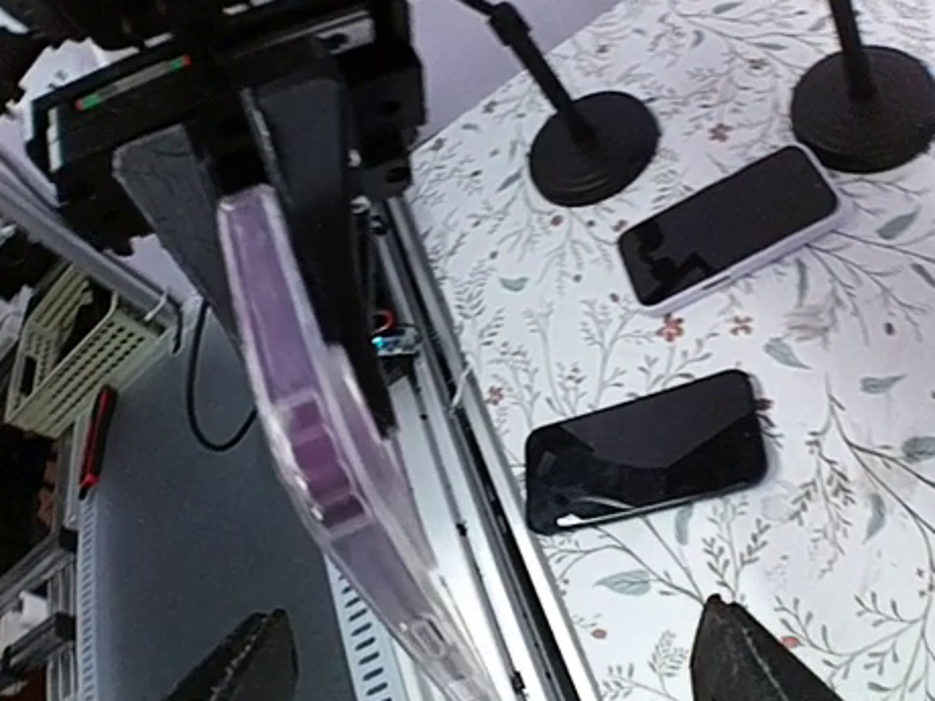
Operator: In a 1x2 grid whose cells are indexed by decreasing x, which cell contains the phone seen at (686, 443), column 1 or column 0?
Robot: Column 0
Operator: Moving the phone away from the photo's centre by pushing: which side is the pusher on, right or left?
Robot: Left
